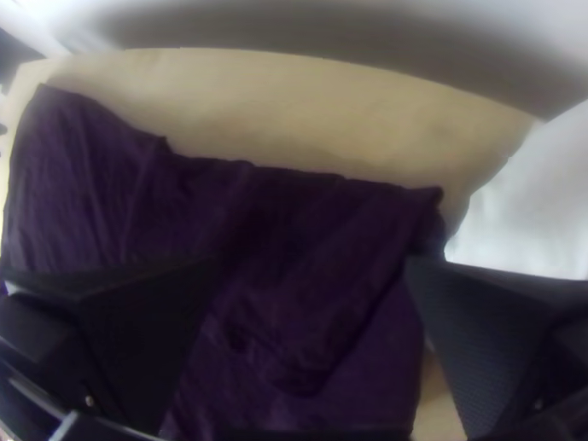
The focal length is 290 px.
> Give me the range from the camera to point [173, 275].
0.075 metres
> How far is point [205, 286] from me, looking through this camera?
0.093 metres
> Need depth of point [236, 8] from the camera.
0.421 metres
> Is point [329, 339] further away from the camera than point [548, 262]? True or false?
True
